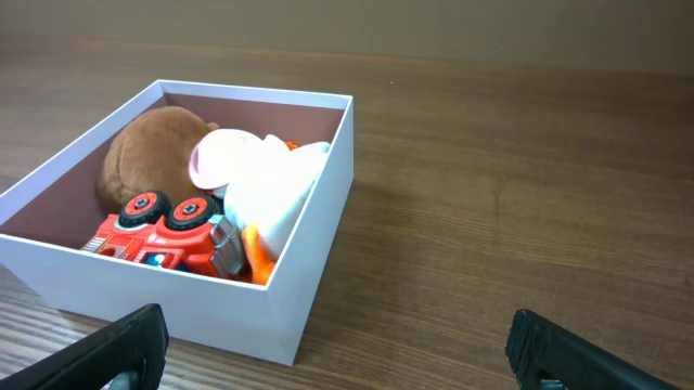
remaining gripper advance to the brown plush (millimeters):
177
the brown plush lateral side relative to the gripper:
left
